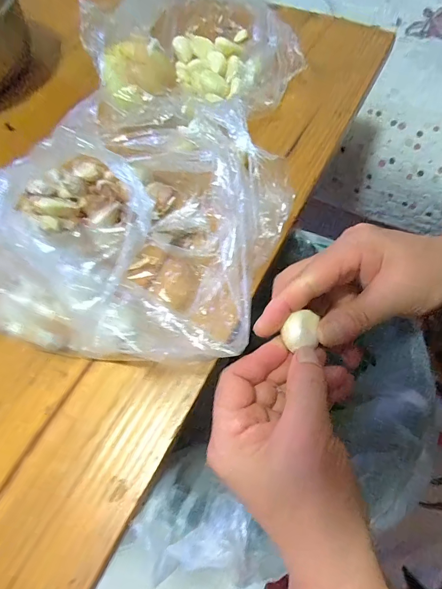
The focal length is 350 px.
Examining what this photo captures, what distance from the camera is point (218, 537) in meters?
0.20

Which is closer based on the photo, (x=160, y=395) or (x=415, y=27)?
(x=160, y=395)

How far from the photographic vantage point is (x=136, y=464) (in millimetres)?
221

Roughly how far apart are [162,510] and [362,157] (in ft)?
1.69

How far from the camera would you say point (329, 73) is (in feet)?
1.15

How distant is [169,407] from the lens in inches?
9.30

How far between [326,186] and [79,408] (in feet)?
1.63

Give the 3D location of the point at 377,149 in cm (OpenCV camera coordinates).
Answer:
(23.3, -20.7, 50.4)

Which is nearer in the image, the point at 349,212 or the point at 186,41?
the point at 186,41

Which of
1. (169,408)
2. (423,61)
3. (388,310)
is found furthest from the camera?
(423,61)

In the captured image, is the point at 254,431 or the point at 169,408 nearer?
the point at 254,431

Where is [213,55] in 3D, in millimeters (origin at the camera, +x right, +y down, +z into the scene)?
(-2, -228, 366)

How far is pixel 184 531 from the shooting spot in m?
0.21

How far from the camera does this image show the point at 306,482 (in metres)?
0.15

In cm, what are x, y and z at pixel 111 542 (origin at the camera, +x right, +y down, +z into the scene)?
(-6.2, 14.7, 20.5)

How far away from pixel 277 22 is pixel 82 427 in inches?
14.83

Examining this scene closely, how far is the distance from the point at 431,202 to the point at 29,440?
55.3 centimetres

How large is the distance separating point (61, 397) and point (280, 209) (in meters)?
0.20

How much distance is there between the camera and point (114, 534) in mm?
206

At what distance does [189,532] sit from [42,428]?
0.378 ft

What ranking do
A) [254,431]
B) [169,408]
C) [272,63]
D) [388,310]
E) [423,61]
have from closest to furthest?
[254,431] → [388,310] → [169,408] → [272,63] → [423,61]

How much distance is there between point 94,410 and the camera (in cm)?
24.2

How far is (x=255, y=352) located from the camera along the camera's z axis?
20.2 cm
